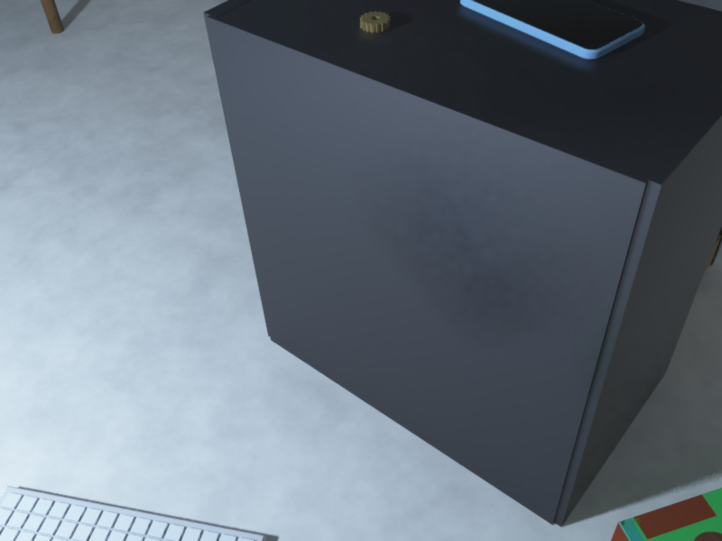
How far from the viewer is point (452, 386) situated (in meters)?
0.750

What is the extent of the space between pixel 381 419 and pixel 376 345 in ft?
0.399

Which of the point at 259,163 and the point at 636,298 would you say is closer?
the point at 636,298

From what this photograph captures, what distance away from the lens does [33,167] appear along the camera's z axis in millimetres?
1288

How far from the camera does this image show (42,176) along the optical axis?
1268 mm

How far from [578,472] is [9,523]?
58.7 centimetres

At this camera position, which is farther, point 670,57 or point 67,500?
point 67,500

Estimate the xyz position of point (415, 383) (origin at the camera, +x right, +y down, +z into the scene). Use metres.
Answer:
(0.058, 0.121, 0.795)

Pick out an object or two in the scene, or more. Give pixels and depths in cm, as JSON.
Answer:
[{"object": "gear", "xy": [374, 22], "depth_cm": 63.1}]

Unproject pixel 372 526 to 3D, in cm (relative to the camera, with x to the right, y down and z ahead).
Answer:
(1.2, 26.9, 78.4)

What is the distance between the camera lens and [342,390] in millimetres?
913

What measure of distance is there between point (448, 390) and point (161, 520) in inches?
13.05

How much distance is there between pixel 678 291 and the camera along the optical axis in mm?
708

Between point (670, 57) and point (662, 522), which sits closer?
point (670, 57)

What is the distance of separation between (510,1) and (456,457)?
479 millimetres

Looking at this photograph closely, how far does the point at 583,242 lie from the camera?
0.530 m

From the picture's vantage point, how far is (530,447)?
0.721m

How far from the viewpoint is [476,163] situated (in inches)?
21.83
